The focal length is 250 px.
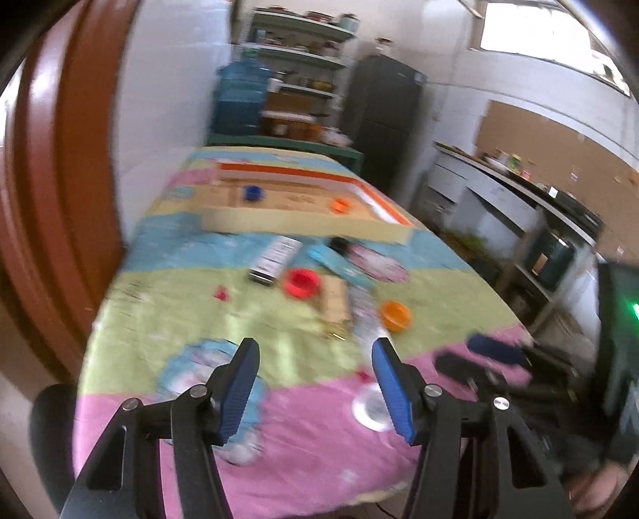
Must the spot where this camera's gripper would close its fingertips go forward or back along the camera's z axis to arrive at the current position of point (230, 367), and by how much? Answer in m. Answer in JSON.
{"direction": "back", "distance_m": 0.044}

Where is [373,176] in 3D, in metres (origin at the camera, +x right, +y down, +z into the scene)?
(0.579, -1.031, 2.284)

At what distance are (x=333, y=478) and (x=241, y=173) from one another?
1.582 ft

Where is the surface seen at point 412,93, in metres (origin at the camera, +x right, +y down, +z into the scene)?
(0.913, -1.755, 1.694)

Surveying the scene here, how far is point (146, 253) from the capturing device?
0.215 metres

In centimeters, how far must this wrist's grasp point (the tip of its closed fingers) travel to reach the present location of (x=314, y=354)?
4.9

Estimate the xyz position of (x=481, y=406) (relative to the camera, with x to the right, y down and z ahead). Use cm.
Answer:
(5.7, 4.4, 6.2)

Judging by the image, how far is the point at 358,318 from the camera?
19.0cm

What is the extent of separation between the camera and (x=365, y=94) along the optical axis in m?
1.687

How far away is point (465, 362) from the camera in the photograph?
5.18 inches

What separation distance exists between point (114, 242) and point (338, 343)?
0.810 ft

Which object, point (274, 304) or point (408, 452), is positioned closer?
point (408, 452)

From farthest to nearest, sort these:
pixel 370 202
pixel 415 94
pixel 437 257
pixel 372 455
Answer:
pixel 415 94 → pixel 370 202 → pixel 437 257 → pixel 372 455

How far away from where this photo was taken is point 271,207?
1.143 feet

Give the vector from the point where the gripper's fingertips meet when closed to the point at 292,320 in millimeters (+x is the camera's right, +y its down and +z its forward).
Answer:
(-19, -1, 65)

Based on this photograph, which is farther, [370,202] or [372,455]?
[370,202]

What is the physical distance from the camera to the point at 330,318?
18.5 centimetres

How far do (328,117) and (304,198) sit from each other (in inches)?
82.05

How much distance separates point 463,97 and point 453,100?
12.5cm

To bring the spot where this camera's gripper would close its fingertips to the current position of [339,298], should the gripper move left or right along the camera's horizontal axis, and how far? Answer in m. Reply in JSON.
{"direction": "right", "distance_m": 0.020}

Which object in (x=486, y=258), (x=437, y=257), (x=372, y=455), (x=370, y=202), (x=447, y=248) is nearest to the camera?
(x=372, y=455)

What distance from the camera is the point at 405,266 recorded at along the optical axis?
0.309 metres

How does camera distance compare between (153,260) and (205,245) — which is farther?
(205,245)

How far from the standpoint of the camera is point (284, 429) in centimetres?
12.4

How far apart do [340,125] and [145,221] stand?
233.3 centimetres

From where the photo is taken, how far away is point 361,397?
150 mm

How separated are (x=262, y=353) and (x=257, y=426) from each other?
0.055 meters
